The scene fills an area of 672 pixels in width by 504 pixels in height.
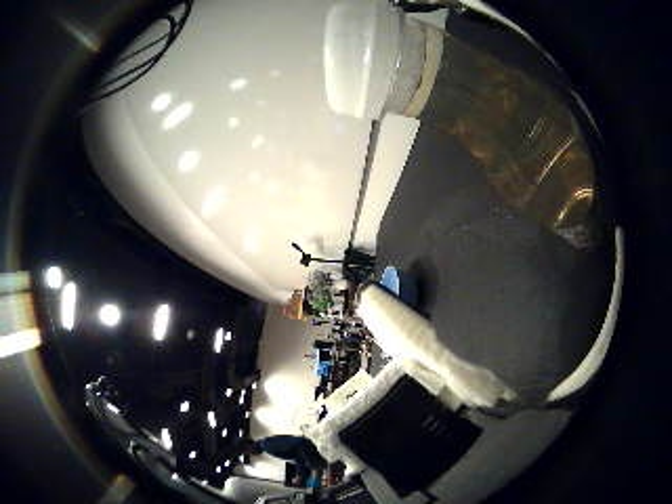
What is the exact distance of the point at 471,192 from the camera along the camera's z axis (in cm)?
21.5

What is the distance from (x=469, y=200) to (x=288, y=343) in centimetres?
725.5

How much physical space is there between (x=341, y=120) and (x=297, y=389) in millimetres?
7801

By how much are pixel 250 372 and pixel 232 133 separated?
7.904 meters

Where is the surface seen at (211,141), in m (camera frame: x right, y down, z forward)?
(-0.563, -0.493, 0.541)

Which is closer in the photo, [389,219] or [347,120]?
[347,120]

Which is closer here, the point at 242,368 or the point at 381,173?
the point at 381,173

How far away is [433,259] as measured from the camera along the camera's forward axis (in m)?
0.330

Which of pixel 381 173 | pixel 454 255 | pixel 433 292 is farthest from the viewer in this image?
pixel 381 173

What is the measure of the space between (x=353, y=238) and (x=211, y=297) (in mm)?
4828

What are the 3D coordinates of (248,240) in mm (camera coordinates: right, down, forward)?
(-778, -73, 1400)

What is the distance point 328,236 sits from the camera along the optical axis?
3.760 feet

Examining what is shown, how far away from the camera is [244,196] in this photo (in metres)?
0.877

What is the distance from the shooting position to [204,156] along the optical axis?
61.4cm

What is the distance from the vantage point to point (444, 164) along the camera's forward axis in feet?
0.975

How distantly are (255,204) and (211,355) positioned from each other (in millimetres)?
5177

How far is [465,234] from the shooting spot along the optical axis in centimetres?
23.3

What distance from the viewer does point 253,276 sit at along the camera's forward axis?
269.9 centimetres

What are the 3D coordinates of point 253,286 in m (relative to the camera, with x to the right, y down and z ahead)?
(-1.967, 0.942, 3.695)

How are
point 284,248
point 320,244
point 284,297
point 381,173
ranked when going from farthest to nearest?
point 284,297 → point 284,248 → point 320,244 → point 381,173

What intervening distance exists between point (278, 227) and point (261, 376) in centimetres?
750.4

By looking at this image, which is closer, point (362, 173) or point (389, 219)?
point (362, 173)

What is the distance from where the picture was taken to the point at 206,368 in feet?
10.233
